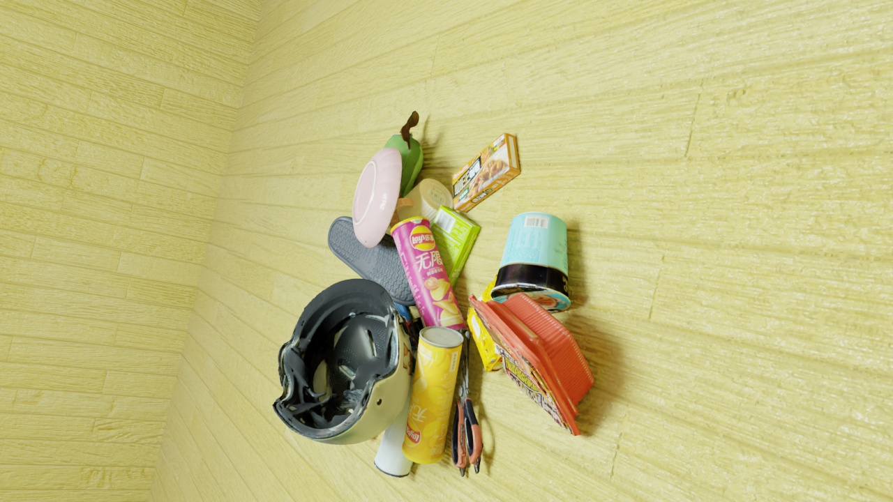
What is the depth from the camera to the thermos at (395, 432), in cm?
110.7
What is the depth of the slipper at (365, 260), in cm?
127.2
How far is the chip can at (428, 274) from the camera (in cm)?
108.9
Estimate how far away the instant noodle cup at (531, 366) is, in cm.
82.2
